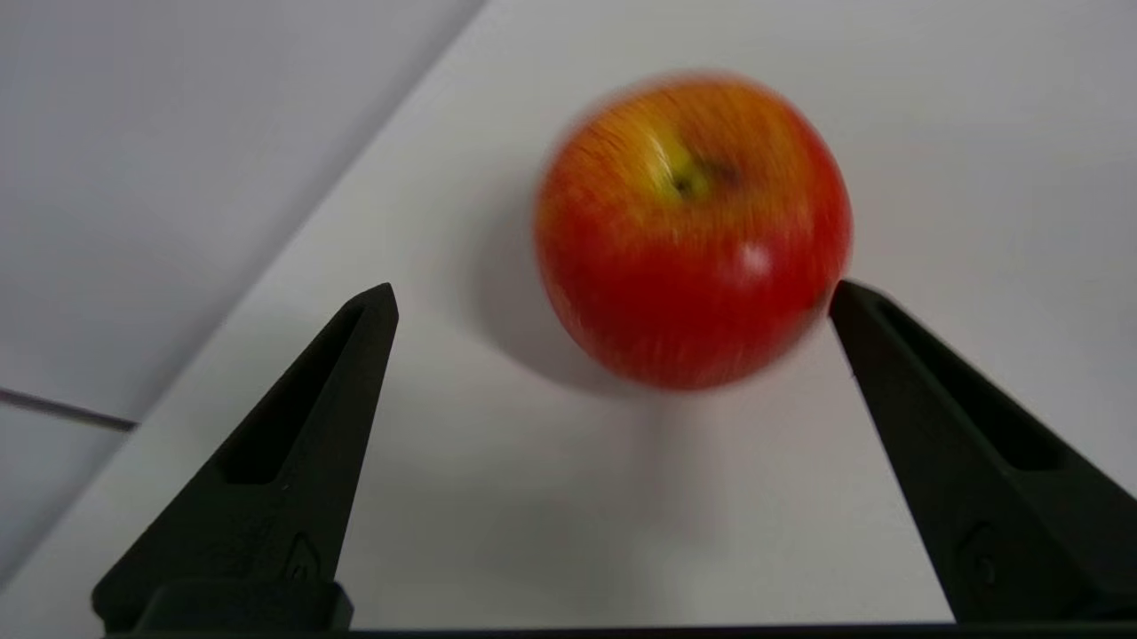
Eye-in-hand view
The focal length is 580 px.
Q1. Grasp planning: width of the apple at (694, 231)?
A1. 8.1 centimetres

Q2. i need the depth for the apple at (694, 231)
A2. 13.4 centimetres

